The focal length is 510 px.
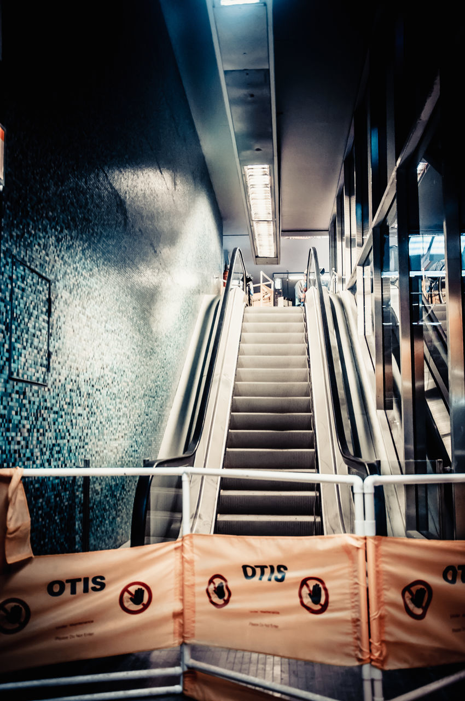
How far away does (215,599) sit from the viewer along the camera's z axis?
2.35 meters

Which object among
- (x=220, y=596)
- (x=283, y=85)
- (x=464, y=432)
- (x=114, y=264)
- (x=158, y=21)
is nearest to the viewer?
(x=220, y=596)

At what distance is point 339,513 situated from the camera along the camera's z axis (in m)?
4.42

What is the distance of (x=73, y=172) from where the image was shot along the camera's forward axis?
11.8 ft

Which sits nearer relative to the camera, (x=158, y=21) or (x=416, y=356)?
(x=416, y=356)

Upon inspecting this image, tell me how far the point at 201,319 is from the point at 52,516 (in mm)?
6104

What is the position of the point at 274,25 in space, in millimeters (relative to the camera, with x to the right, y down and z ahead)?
(531, -4063, 6438)

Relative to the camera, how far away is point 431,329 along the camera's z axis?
14.8 feet

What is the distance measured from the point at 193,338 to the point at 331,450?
12.7 ft

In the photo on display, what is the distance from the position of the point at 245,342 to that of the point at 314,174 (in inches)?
183

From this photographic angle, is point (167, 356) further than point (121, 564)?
Yes

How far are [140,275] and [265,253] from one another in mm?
8859

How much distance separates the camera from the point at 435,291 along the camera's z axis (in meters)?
4.23

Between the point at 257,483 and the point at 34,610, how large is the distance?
295 centimetres

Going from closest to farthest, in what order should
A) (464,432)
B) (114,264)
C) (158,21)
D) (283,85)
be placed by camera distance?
(464,432)
(114,264)
(158,21)
(283,85)

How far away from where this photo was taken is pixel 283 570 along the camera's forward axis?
2271mm

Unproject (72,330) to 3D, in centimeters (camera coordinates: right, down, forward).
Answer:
(-112, -14, 361)

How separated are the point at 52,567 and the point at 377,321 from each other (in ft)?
15.8

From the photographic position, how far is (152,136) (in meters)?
5.95

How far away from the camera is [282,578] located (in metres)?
2.27

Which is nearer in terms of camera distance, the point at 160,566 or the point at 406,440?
the point at 160,566

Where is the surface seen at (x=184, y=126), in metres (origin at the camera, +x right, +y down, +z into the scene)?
(-0.76, -3.49, 8.04)

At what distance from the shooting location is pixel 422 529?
3943mm
